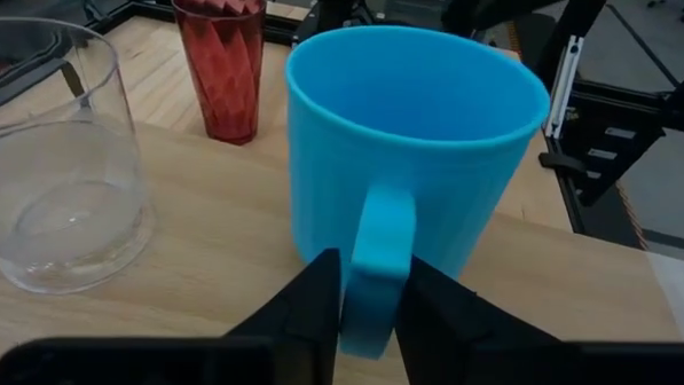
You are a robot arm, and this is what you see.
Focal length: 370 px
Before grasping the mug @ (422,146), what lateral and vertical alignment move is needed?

1.3 centimetres to the right; 3.7 centimetres up.

